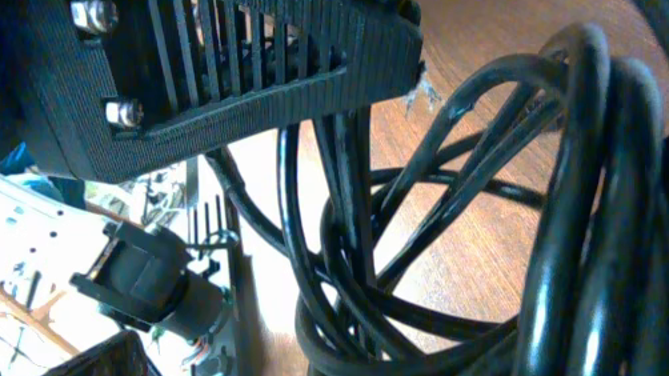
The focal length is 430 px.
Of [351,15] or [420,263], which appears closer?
[351,15]

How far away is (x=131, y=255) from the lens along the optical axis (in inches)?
14.40

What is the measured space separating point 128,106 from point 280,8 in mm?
37

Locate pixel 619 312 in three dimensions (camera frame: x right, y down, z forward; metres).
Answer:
(0.043, 0.019, 0.063)

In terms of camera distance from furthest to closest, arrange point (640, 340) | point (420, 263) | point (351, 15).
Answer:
1. point (420, 263)
2. point (351, 15)
3. point (640, 340)

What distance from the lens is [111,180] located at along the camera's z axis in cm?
10.0

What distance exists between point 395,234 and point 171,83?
1.193 ft

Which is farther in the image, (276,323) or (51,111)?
(276,323)

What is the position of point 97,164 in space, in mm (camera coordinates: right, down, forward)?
(-52, -5, 96)

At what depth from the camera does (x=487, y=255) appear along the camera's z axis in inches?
14.78

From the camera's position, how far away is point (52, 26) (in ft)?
0.25

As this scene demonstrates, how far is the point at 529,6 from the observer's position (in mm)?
539

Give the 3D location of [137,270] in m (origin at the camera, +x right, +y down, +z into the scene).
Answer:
(-0.166, 0.069, 0.366)

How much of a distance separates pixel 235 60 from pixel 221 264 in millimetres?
445

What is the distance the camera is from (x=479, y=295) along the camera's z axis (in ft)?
1.18

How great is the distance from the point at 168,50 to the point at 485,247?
0.34 meters

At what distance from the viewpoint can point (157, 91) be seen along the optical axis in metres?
0.10

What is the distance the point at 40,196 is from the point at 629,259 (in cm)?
39.9

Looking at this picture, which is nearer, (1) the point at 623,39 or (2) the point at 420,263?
(2) the point at 420,263

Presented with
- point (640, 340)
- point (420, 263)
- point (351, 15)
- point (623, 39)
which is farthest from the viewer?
point (623, 39)

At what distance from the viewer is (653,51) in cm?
41.0

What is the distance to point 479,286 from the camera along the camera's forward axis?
363 mm

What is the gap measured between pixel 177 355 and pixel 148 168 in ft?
1.34
